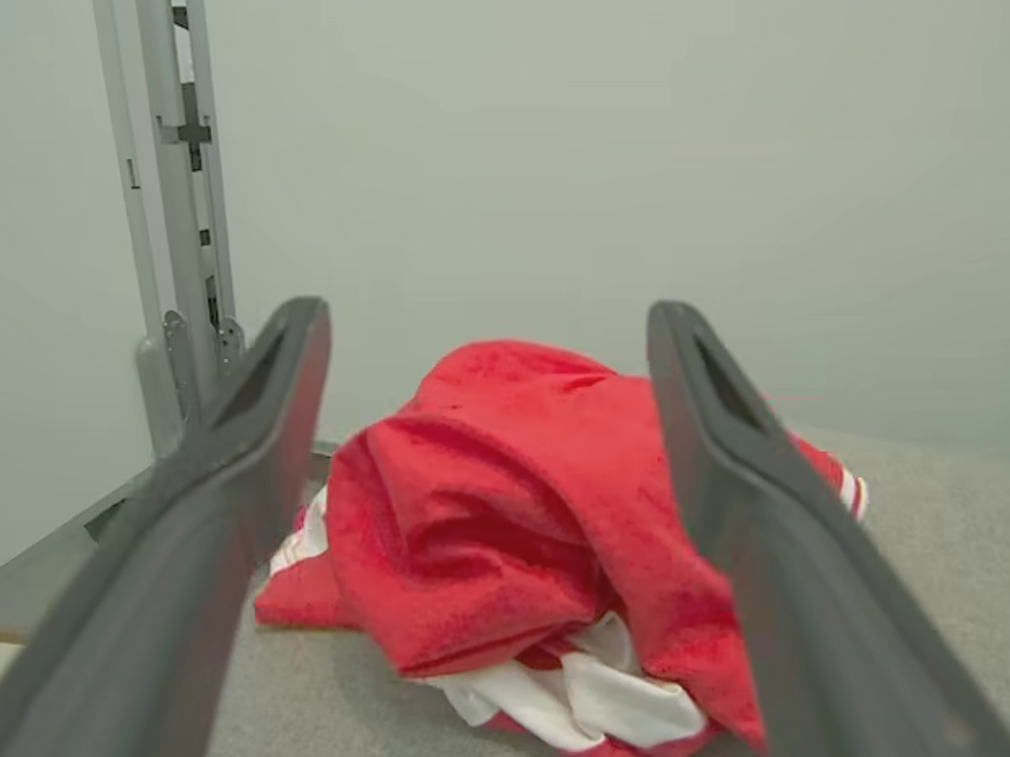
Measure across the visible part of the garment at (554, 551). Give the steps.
True size ≈ 14.5 cm
Opposite edges: (492, 723), (619, 374)
Size in the image = sqrt((619 - 492)^2 + (723 - 374)^2) = 371 px
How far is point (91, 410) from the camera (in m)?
0.860
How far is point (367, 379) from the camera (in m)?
1.031
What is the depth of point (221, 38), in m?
0.948
